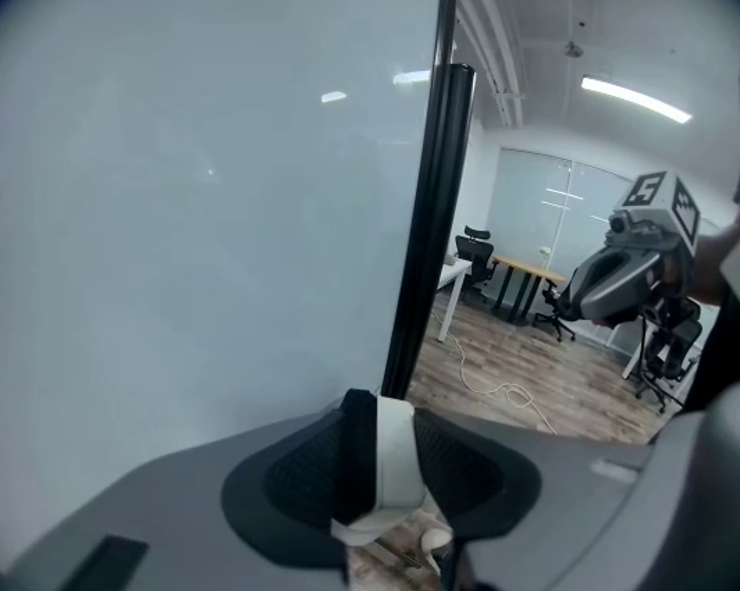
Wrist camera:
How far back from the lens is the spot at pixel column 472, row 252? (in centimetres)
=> ~256.0 centimetres
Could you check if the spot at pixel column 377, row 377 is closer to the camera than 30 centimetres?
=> Yep
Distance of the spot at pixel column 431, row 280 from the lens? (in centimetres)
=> ~15.4 centimetres
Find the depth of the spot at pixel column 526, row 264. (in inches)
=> ~94.4 inches
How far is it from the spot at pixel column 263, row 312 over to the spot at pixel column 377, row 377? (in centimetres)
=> ~12.4 centimetres
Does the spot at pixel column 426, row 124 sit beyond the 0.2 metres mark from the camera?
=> Nope
